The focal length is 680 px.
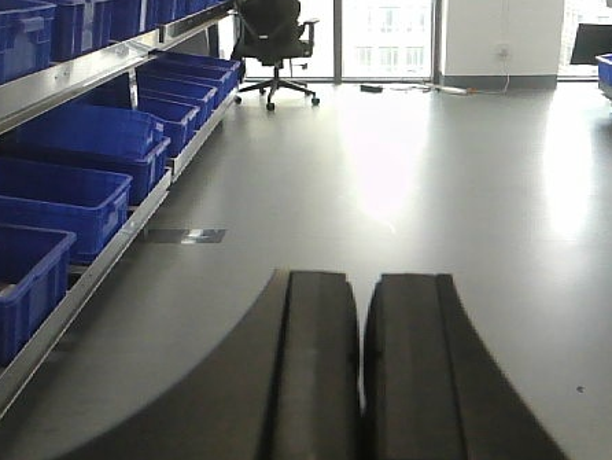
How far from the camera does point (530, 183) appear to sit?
3073 mm

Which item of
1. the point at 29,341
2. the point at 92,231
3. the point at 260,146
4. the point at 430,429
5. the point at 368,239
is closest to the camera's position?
the point at 430,429

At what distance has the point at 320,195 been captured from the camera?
298.0cm

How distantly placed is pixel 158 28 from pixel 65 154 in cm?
62.7

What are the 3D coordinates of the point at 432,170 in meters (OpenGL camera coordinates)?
(0.623, 0.287, -3.278)

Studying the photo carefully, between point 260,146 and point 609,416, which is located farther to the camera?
point 260,146

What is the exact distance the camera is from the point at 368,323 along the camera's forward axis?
107 millimetres

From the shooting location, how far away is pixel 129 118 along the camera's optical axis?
7.227ft

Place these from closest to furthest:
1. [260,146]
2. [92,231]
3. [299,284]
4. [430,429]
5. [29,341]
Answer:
[430,429] → [299,284] → [29,341] → [92,231] → [260,146]

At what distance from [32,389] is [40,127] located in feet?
2.865

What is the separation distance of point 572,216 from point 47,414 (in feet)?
6.629

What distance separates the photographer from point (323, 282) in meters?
0.110

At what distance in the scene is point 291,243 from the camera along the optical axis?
250.0cm

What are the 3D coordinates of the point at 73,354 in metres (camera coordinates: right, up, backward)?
(-0.608, -0.325, -1.874)

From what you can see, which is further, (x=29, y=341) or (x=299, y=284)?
(x=29, y=341)

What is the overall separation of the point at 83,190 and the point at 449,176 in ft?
5.755

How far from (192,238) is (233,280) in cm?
40.3

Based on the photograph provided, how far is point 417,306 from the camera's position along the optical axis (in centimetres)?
10.1

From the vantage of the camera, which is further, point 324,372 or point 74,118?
point 74,118

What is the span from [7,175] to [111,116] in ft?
1.156

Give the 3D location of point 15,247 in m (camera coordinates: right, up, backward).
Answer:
(-0.682, -0.039, -1.664)

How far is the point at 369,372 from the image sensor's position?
92mm

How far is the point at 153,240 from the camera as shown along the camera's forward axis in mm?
2557
